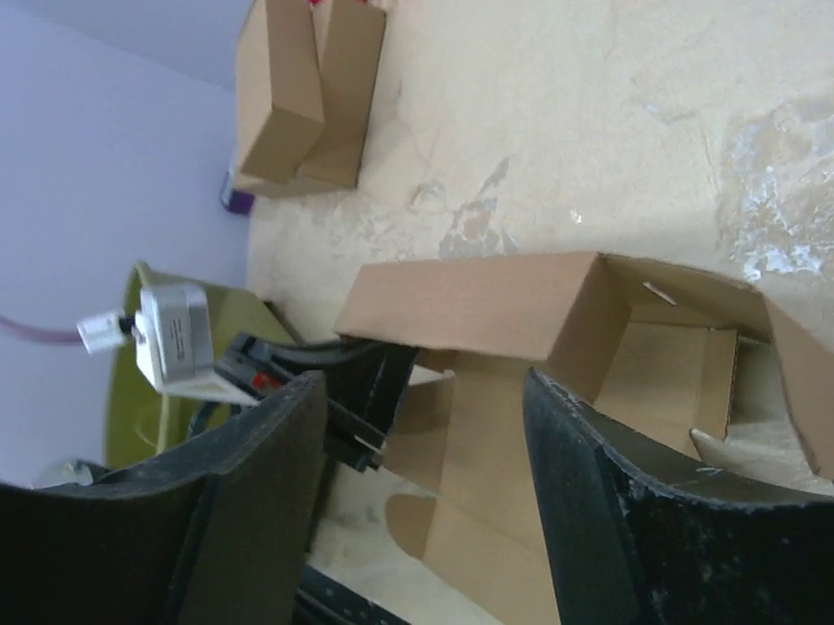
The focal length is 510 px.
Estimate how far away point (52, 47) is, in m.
0.724
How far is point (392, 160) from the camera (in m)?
0.487
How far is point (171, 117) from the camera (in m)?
0.815
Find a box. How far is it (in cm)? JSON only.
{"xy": [308, 61], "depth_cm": 48.9}
